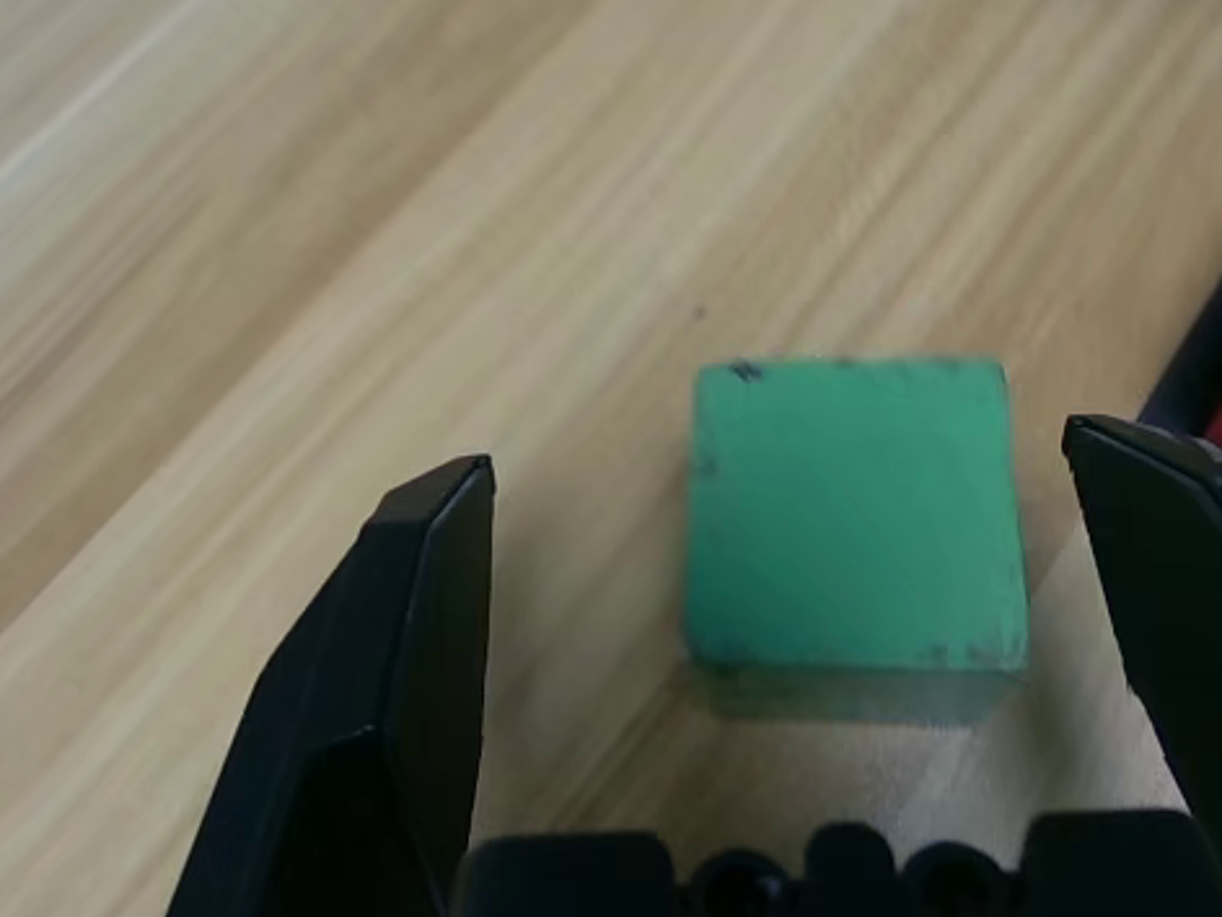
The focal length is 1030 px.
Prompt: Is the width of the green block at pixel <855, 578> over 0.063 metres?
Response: No.

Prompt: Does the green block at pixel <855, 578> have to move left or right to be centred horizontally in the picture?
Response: Left.

